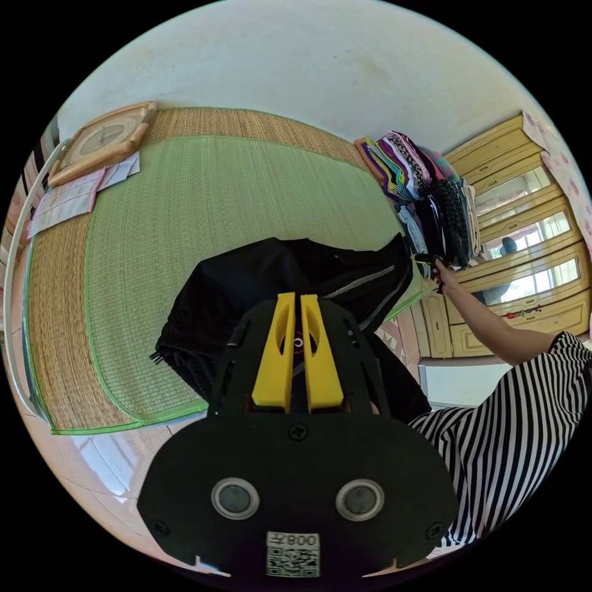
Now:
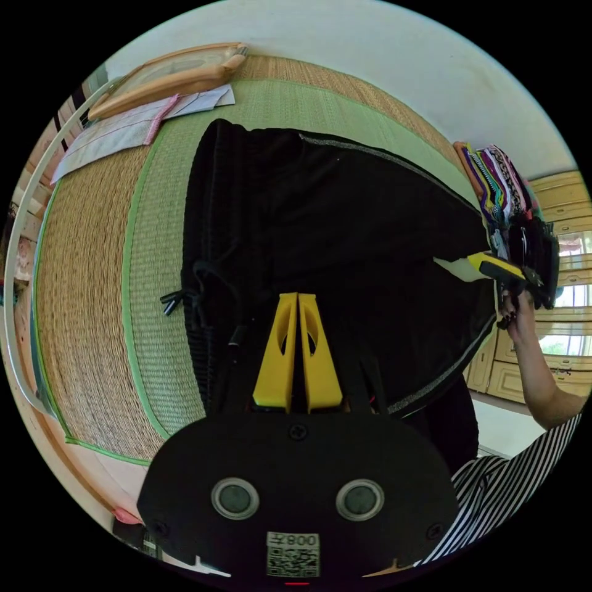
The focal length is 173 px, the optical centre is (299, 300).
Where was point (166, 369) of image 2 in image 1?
[108, 344]
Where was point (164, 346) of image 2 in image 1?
[107, 330]
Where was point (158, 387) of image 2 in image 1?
[105, 358]
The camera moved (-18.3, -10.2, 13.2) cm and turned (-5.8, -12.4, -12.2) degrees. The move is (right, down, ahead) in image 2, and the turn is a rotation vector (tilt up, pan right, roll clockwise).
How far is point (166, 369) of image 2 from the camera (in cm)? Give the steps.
Same point in image 1: (108, 344)
Lens distortion: too large to triangulate
Depth by eye ≈ 17.0 cm
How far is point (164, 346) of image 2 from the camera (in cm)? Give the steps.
Same point in image 1: (107, 330)
Lens distortion: too large to triangulate
Depth by eye ≈ 17.2 cm
